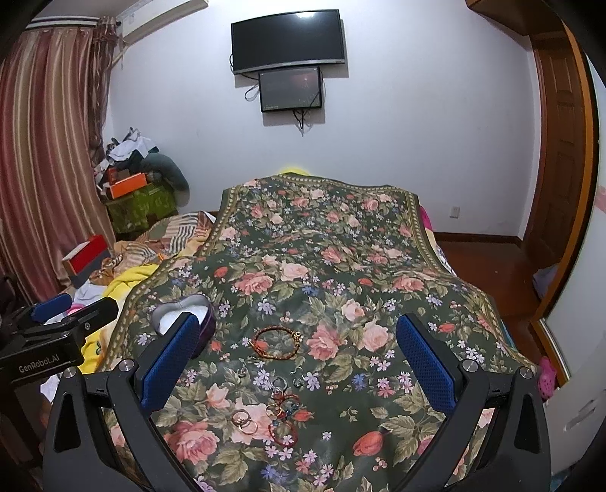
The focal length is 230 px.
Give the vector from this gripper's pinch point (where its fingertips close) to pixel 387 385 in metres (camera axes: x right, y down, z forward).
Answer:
(0.091, 0.099, 0.063)

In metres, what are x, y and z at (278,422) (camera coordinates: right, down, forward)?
(-0.018, 0.189, 0.207)

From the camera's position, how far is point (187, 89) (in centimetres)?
131.9

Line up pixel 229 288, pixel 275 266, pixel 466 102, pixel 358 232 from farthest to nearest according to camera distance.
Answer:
pixel 466 102
pixel 358 232
pixel 275 266
pixel 229 288

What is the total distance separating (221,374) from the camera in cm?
26.0

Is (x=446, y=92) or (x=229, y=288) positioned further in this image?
(x=446, y=92)

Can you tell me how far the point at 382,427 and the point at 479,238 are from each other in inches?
82.22

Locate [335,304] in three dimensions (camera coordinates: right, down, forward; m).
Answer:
(0.060, 0.082, 0.343)

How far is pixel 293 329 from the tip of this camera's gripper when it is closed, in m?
0.210

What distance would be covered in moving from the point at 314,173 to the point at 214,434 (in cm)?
158.7

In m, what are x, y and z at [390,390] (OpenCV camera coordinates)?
(0.093, 0.137, 0.186)

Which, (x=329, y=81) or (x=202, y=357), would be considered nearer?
(x=202, y=357)

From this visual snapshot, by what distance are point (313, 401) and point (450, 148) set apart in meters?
1.759

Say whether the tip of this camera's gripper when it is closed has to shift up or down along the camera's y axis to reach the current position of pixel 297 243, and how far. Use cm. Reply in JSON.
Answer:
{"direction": "up", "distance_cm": 5.4}

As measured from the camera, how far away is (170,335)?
8.7cm

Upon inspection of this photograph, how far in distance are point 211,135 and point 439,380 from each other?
1823mm

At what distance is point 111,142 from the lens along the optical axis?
129.5 centimetres

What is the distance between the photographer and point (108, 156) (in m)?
1.236

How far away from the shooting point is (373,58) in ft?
3.530

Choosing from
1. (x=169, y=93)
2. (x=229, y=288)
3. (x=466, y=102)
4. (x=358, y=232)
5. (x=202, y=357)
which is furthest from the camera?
(x=169, y=93)

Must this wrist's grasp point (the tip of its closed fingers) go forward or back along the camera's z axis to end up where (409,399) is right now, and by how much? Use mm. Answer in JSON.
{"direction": "forward", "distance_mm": 40}

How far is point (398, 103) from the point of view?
121.2cm

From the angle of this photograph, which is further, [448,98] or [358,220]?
[448,98]

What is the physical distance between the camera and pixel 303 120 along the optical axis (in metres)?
1.382

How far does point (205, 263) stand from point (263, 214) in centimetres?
36.3

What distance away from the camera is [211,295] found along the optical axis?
15.18 inches

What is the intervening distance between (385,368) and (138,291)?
1.525 feet
